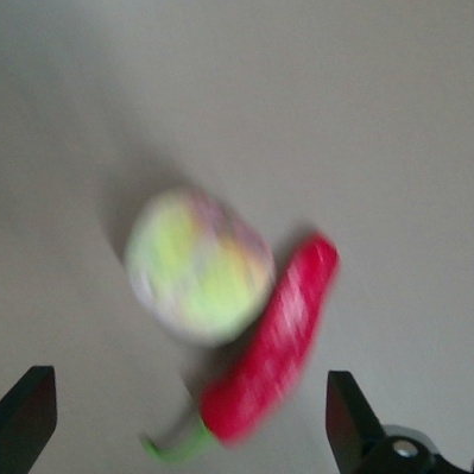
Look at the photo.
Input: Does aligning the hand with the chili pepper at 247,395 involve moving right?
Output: Yes.
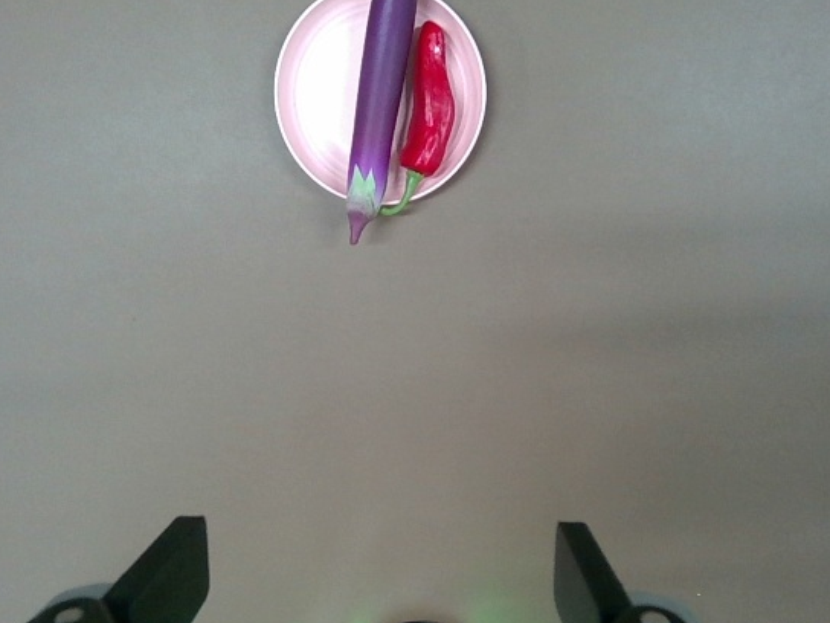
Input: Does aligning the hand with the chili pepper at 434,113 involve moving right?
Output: Yes.
